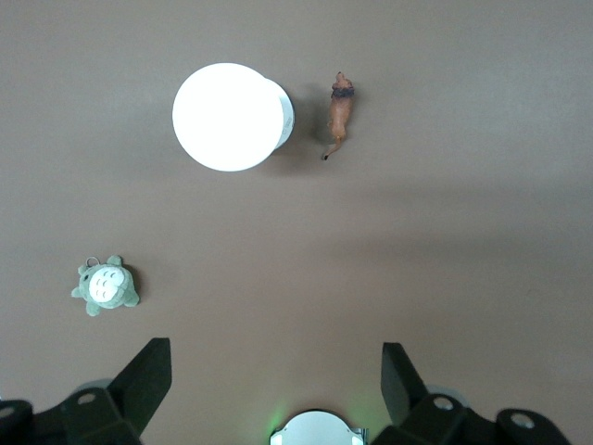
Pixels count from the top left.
To center the lamp at (233,115) on the gripper's axis, what sideways and vertical motion is required? In meters, please. Reply in plain English.
About 0.059 meters to the left and 0.160 meters up.
How much more forward travel do the fingers need to be level with the lamp at (233,115)? In meters, please. Reply in plain English.
Something like 0.227 meters.
